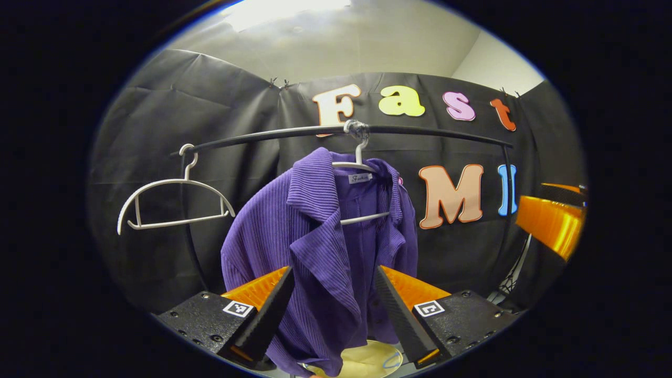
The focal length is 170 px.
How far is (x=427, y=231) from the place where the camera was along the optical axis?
58.4cm

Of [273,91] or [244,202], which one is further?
[273,91]

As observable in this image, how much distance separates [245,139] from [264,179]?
527 millimetres

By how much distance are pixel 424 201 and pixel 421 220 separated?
81mm

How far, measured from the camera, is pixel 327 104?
0.759 m

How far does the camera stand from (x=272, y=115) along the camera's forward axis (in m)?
0.823

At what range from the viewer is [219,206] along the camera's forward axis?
19.88 inches

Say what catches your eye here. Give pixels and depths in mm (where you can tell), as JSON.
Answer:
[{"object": "purple shirt", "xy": [321, 252], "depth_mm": 138}, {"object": "black rail", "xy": [430, 132], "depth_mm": 261}, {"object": "white hanger", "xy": [359, 156]}, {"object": "laundry hamper", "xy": [370, 362]}]

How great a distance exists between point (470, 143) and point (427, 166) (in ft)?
0.881

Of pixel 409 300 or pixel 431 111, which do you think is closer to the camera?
pixel 409 300

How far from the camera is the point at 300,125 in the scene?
806mm

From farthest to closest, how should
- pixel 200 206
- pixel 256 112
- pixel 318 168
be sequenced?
1. pixel 256 112
2. pixel 200 206
3. pixel 318 168

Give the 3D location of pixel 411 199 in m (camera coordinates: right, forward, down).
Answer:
(0.288, 0.597, 0.034)

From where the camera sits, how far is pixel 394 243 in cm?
23.3

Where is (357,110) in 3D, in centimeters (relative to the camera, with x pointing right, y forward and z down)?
(10.0, 70.7, -43.5)

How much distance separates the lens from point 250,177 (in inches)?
26.09

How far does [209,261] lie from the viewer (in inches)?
16.70

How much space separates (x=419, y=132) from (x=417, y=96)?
0.587 meters
